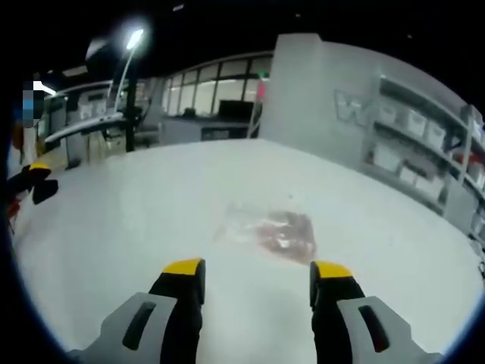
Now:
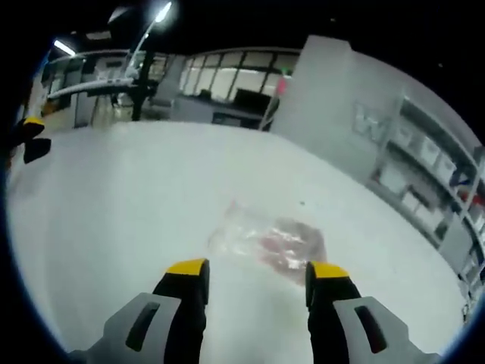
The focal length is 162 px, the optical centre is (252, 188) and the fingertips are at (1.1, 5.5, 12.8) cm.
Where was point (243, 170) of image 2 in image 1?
[236, 177]
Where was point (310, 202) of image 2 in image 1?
[299, 192]
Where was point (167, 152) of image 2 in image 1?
[166, 175]
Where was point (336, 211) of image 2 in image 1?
[326, 197]
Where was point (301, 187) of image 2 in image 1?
[290, 181]
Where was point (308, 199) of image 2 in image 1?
[297, 191]
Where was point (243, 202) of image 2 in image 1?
[238, 202]
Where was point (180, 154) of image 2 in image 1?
[178, 174]
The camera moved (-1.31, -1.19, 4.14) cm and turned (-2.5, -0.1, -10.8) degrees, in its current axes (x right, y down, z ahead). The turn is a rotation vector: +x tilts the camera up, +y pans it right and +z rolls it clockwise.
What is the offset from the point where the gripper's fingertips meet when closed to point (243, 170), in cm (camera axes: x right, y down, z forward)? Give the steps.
In image 1: (236, 177)
Lens distortion: small
With the camera's turn undone = (236, 177) rotated by (2.5, 0.1, 10.8) degrees = (239, 167)
Parallax in x = 239 - 243 = -4 px, too small to triangulate
Depth ~ 32.7 cm
Right of the camera = (x - centre x) * depth / focal length = (243 - 252) * 32.7 / 162 = -1.8 cm
Down from the camera = (y - centre y) * depth / focal length = (170 - 188) * 32.7 / 162 = -3.6 cm
Offset = (right, down, depth) - fingertips = (-1.8, -3.6, 32.7) - (1.1, 5.5, 12.8) = (-2.9, -9.1, 19.9) cm
If I closed now, would that point be between the fingertips? no
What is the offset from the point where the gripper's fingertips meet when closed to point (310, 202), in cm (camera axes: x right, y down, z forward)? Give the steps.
In image 1: (299, 192)
Lens distortion: too large to triangulate
Depth ~ 30.8 cm
Right of the camera ~ 11.6 cm
Down from the camera ~ 2.7 cm
Offset = (right, down, depth) - fingertips = (11.6, 2.7, 30.8) - (1.1, 5.5, 12.8) = (10.5, -2.8, 18.0) cm
If I closed now, would that point be between the fingertips? no
